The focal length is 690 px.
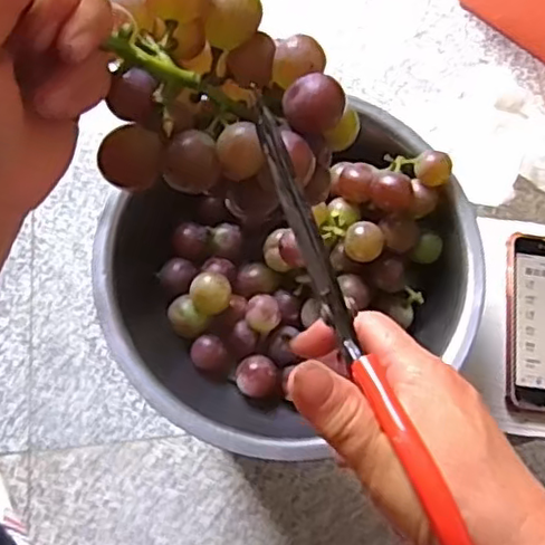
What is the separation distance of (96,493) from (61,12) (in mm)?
548

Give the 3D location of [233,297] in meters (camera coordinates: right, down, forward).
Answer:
(-0.029, 0.017, 0.523)

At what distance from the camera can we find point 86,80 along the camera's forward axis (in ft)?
0.88

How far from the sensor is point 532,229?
1.852 feet

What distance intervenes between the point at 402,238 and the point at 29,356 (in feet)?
1.41

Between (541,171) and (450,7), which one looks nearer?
(541,171)

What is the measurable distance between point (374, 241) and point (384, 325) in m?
0.20

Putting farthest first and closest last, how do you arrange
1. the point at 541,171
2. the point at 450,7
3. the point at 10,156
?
the point at 450,7 → the point at 541,171 → the point at 10,156

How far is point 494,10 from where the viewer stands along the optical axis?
0.82m

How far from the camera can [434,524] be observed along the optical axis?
0.777 ft

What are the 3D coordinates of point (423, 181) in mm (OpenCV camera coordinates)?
(107, -66, 488)

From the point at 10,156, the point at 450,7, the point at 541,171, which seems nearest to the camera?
the point at 10,156

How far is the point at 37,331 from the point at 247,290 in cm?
31.5

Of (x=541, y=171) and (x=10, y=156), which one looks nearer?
(x=10, y=156)

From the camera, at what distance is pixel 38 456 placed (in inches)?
27.39

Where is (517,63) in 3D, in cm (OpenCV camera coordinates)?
(29.9, -25.8, 83.3)

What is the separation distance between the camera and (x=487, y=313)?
0.55 m

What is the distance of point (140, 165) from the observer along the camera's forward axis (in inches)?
12.02

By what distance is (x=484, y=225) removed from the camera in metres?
0.58

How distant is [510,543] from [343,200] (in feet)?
1.03

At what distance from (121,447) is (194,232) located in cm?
27.4

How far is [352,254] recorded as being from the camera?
0.49 m
